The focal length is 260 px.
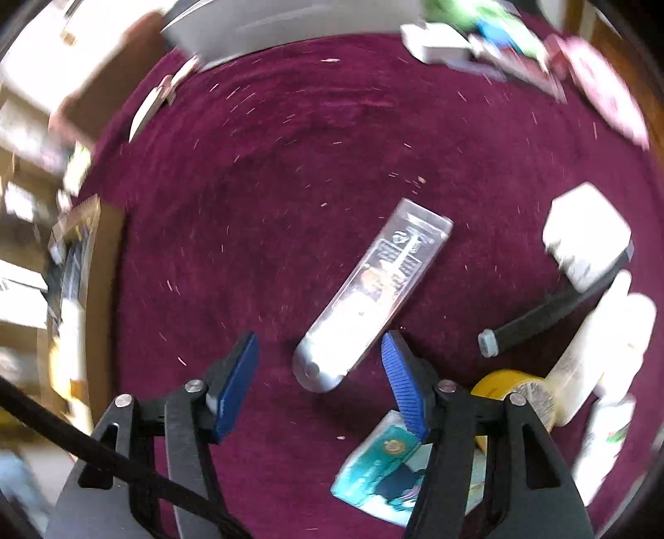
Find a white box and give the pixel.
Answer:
[586,236]

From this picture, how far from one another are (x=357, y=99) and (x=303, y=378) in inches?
7.45

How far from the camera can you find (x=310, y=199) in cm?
14.8

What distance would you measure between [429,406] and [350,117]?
17.3 centimetres

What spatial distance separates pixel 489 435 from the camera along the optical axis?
5.2cm

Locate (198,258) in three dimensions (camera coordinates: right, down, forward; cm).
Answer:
(-8.4, -1.0, 16.4)

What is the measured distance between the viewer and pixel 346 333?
118 mm

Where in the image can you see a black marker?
(540, 318)

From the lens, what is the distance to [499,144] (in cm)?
11.9

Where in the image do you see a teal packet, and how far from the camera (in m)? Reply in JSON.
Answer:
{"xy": [381, 468], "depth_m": 0.083}

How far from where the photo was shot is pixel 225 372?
8.1 cm

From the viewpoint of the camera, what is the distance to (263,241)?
0.495 ft

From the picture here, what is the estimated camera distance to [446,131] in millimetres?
132

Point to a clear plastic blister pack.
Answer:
[374, 294]

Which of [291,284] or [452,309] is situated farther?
[291,284]

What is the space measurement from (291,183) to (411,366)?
0.414ft

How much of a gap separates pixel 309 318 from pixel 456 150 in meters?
0.133

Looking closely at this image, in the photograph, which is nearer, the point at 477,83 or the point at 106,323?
the point at 477,83

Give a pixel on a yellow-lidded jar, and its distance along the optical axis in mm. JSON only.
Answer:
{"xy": [495, 384], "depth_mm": 84}

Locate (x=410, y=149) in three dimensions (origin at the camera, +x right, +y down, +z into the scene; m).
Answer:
(0.055, -0.076, 0.136)

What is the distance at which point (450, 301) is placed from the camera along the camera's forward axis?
0.375 feet

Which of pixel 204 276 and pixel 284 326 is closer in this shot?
pixel 284 326
